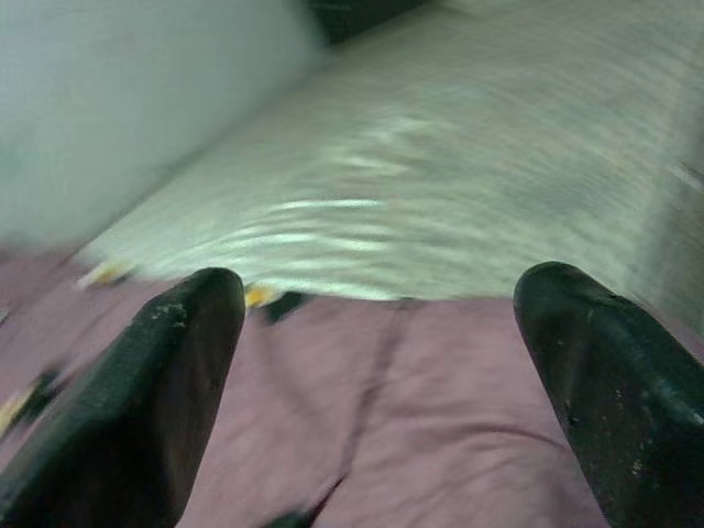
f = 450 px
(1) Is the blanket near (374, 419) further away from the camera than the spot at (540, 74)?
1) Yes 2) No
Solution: 2
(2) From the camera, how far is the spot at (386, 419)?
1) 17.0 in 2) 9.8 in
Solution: 2
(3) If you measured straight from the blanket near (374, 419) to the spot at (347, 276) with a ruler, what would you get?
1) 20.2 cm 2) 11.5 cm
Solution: 1
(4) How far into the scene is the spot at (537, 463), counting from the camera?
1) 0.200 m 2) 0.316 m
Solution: 1
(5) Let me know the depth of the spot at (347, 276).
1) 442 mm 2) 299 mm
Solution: 1
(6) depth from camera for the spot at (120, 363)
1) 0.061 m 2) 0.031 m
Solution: 1
